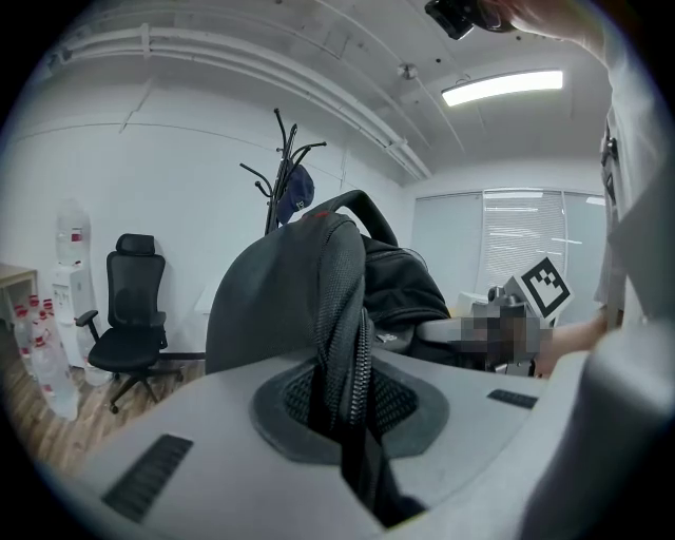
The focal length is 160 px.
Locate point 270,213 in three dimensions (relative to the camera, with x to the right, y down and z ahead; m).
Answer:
(-0.280, -0.223, 0.597)

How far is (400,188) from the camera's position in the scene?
2574 mm

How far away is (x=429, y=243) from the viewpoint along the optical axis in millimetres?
2247

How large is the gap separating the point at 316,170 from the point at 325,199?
14.21 inches

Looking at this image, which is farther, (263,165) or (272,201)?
(263,165)

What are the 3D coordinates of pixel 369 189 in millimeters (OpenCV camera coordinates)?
(435, -1150, 2151)

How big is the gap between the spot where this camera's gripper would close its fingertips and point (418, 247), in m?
2.633

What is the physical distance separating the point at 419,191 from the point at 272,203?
8.610ft

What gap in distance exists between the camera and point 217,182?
1.104 m

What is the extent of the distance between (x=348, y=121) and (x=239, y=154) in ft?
3.943

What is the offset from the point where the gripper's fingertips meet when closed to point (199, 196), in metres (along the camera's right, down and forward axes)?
(-1.201, -0.667, 0.923)

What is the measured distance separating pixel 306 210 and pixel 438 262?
76.76 inches

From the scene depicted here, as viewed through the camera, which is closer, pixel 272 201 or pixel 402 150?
pixel 272 201

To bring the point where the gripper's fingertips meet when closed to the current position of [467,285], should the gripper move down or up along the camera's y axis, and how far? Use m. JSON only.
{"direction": "down", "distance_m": 0.171}

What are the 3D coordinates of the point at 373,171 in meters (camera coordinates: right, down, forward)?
(0.518, -1.475, 2.170)

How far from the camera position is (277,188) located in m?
0.580

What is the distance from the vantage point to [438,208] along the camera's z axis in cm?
213.7

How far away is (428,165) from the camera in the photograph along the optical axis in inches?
87.63

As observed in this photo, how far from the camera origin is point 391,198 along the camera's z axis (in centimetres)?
245.4

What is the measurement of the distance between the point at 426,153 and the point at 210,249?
339.9 centimetres

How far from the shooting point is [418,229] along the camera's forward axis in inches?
94.51

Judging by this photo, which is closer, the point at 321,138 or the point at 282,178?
the point at 282,178

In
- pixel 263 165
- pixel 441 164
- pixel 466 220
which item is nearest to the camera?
pixel 263 165

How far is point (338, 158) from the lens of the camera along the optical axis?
1.792 meters

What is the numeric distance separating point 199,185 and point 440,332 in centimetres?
175.4

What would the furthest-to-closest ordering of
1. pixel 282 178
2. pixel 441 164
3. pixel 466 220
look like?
pixel 441 164, pixel 466 220, pixel 282 178

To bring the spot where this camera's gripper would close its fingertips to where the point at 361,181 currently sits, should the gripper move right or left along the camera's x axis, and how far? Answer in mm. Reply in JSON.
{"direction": "right", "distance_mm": 292}
